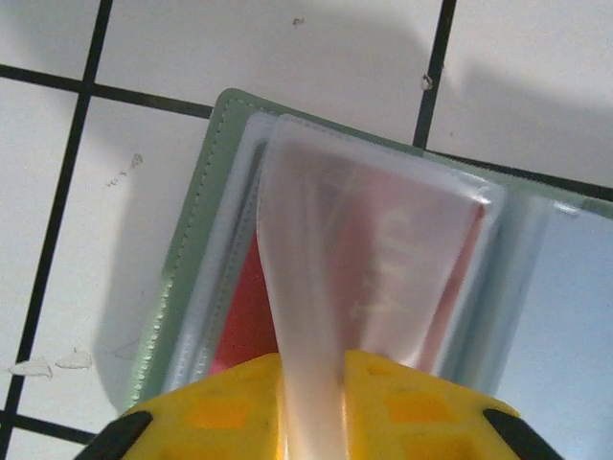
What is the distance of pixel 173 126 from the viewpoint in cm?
11.1

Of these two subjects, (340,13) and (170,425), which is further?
(340,13)

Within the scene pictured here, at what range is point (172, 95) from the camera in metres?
0.111

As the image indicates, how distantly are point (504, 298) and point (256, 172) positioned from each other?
7.7 cm

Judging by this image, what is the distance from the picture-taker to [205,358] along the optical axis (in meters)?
0.108

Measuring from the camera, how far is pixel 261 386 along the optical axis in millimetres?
73

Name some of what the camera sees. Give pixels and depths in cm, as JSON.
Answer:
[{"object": "card holder", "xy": [187, 260], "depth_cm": 10.9}, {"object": "red credit card", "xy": [240, 321], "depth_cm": 10.7}]

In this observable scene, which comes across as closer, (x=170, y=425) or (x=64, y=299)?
(x=170, y=425)

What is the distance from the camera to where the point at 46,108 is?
0.113 meters

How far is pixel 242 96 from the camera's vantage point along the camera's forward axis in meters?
0.110

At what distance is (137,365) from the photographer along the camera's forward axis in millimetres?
109

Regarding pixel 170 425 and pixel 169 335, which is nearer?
pixel 170 425

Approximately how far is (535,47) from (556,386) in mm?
95

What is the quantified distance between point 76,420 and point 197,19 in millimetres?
123

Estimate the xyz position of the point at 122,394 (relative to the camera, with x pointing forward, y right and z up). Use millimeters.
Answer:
(109, -53, -46)

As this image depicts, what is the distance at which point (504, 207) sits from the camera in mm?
103

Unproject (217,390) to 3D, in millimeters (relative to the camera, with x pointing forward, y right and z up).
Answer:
(72, -17, -30)

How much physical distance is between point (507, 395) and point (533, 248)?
0.134 feet
